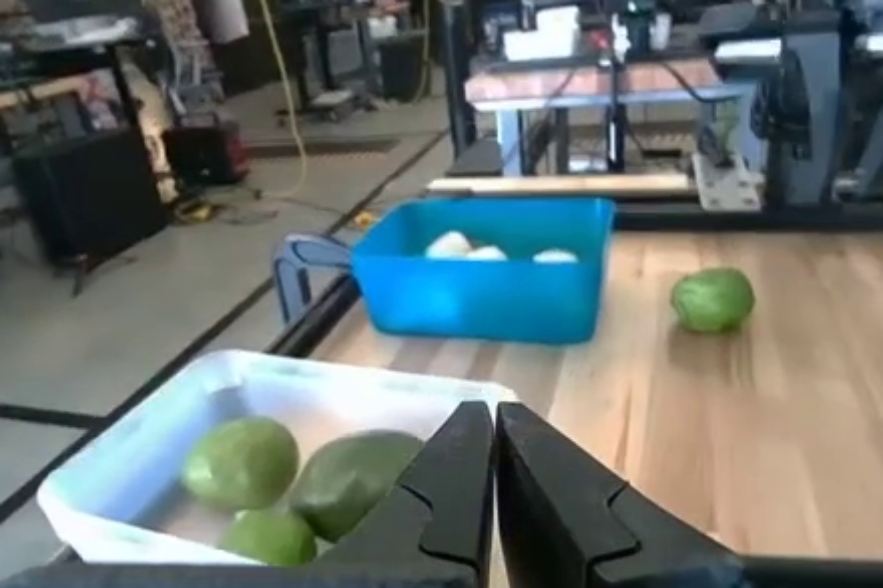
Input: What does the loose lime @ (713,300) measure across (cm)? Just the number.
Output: 5.3
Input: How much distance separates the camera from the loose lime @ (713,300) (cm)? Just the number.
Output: 43.4
